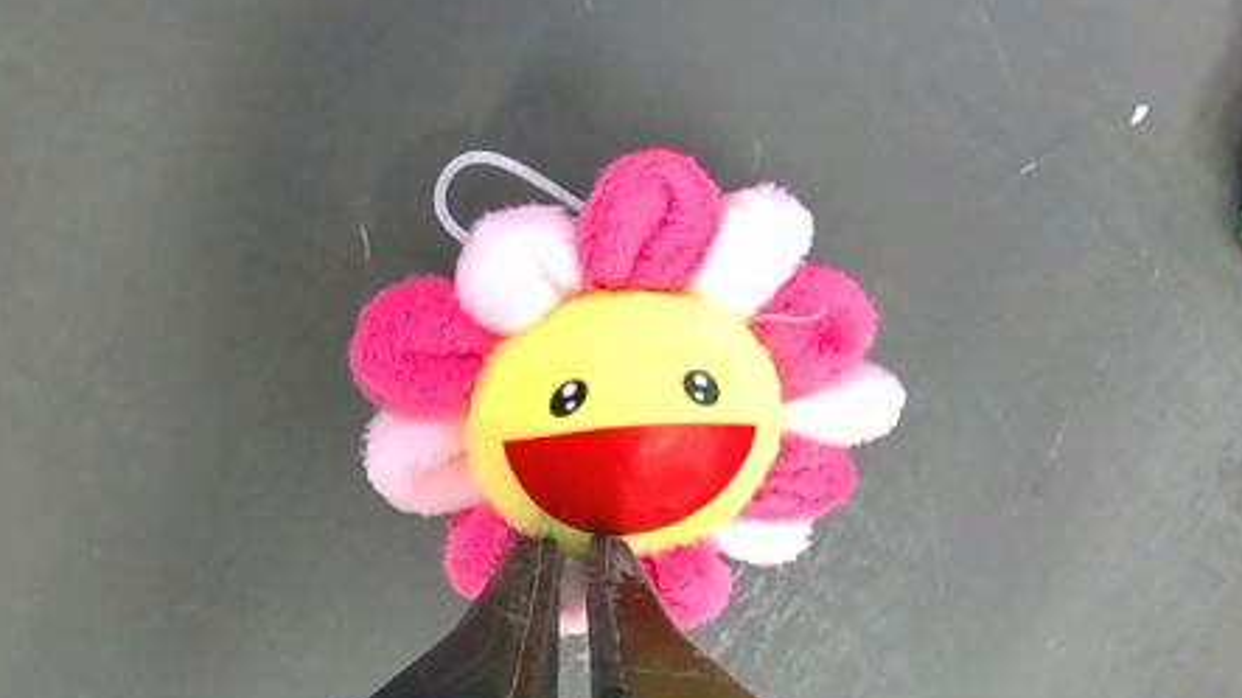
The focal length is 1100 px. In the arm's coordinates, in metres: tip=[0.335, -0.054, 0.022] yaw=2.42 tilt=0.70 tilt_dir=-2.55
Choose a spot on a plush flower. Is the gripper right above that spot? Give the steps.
Plush flower: at (640, 371)
Spot straight below the gripper: (559, 551)
Error right in the picture ≈ 0.005 m
Error up in the picture ≈ 0.029 m
Picture right, in the arm's axes = (cos(yaw), sin(yaw)) = (cos(2.42), sin(2.42)) = (-0.751, 0.661)
Picture up, in the arm's axes = (-sin(yaw), cos(yaw)) = (-0.661, -0.751)
Move = error right * picture right + error up * picture up = 0.005 * (-0.751, 0.661) + 0.029 * (-0.661, -0.751) = (-0.023, -0.018) m
Goal = tip + move = (0.335, -0.054) + (-0.023, -0.018) = (0.312, -0.072) m
Distance to move = sqrt((-0.023)^2 + (-0.018)^2) = 0.029 m
Lined up (within 0.02 m)? 0.029 >= 0.02, so no
